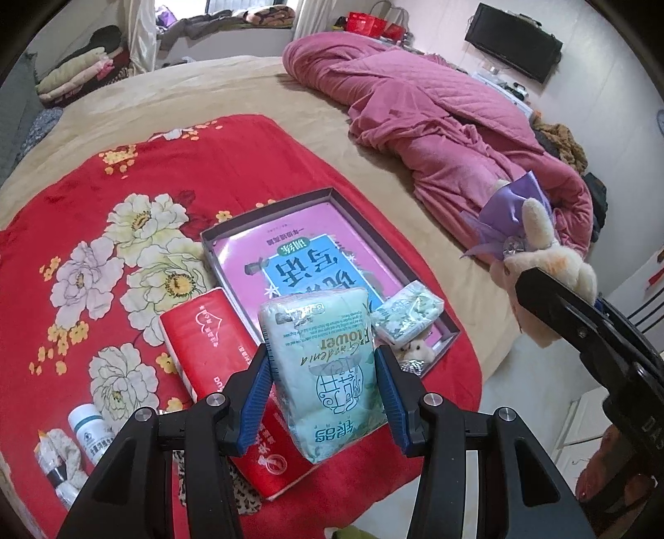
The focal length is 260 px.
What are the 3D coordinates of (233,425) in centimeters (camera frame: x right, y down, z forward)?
(-3.0, 4.5, 6.9)

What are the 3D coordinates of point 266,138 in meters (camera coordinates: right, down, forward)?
(-0.136, -0.326, 0.496)

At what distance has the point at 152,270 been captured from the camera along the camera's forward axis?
29.2cm

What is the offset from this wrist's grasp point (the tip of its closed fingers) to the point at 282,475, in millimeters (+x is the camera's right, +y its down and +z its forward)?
(-33, 106, 18)

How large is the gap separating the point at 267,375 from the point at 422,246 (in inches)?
15.36

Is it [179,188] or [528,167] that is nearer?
[179,188]

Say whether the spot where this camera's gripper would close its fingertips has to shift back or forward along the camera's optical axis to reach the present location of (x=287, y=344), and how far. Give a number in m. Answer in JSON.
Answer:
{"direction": "back", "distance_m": 0.029}

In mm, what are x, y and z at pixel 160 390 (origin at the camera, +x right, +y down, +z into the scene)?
(-183, 117, 218)

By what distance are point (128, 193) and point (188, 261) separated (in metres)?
0.222

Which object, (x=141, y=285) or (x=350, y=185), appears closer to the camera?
(x=141, y=285)

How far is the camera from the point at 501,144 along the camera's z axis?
19.69 inches

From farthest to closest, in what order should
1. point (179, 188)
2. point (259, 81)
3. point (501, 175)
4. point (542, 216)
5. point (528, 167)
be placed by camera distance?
point (259, 81), point (528, 167), point (501, 175), point (179, 188), point (542, 216)

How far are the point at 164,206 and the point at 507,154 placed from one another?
2.619 feet

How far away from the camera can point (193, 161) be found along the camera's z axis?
0.414 metres

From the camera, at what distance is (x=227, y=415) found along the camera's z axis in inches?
2.84

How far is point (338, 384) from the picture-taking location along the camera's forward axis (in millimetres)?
104

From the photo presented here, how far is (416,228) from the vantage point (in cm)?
44.8

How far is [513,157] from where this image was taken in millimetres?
486

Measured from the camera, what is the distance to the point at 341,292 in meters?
0.118

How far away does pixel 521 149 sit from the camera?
1.515ft

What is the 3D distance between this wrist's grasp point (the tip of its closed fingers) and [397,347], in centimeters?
15.8

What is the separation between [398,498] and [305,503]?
0.625m

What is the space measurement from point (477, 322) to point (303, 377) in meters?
0.375

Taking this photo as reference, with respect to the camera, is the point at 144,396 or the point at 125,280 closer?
the point at 144,396

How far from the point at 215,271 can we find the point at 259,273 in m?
0.061

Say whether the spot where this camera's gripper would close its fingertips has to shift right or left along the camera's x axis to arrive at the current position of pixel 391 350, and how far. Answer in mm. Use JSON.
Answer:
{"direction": "right", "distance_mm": 29}

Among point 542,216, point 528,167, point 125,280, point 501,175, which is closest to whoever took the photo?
point 542,216
